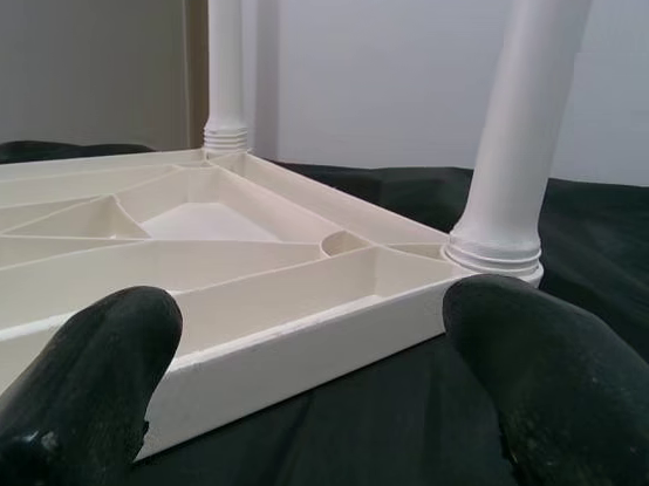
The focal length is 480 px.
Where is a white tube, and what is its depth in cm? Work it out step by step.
Location: (225, 132)
Opposite edges: (209, 65), (241, 65)
Apparent span = 241 − 209 = 32 px
Physical span ≈ 3.4 cm
Depth = focal length × physical span ÷ apparent span = 480 × 3.4 ÷ 32 = 51.0 cm
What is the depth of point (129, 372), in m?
0.075
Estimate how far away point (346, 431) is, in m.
0.201
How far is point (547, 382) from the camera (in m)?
0.069
